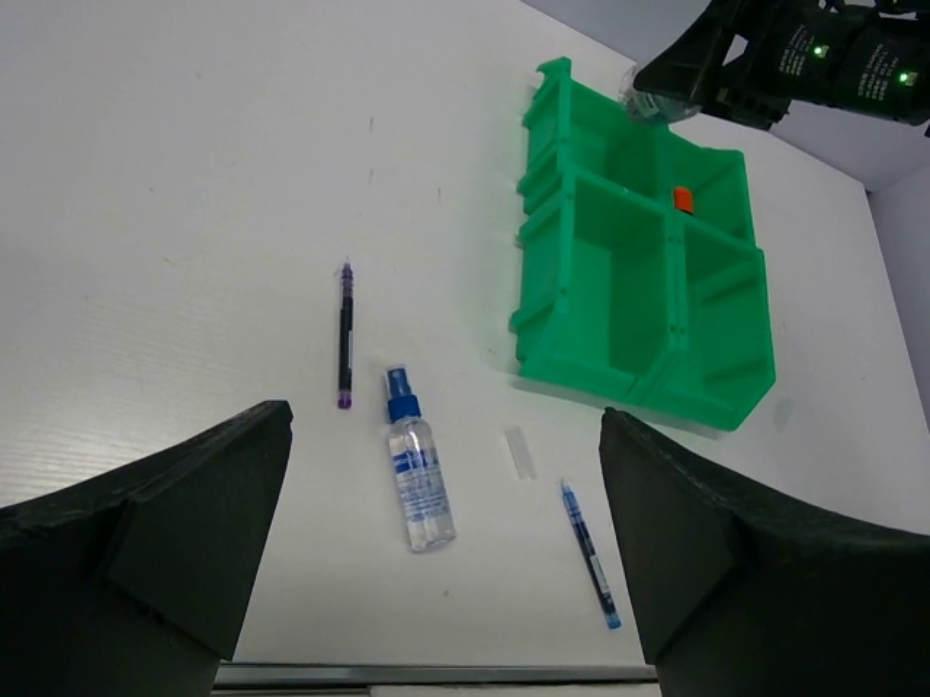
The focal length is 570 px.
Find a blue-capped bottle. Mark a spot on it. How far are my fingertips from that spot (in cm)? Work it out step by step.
Where the fingertips would meet: at (441, 417), depth ≈ 14.9 cm
Blue-capped bottle: at (416, 465), depth ≈ 40.3 cm
Forward = object depth − fingertip depth = 40.3 − 14.9 = 25.4 cm
Right of the fingertips ≈ -2.8 cm
Down from the fingertips ≈ 6.2 cm
Straight-line distance = √(forward² + right² + down²) = √(25.4² + (-2.8)² + 6.2²) = 26.3 cm
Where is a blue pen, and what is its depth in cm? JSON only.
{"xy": [589, 553], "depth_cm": 46.2}
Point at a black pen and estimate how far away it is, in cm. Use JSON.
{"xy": [348, 334], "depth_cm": 42.6}
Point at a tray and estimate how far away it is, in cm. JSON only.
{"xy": [640, 384], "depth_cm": 49.0}
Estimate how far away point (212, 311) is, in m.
0.394
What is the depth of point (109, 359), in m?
0.357
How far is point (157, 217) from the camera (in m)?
0.398
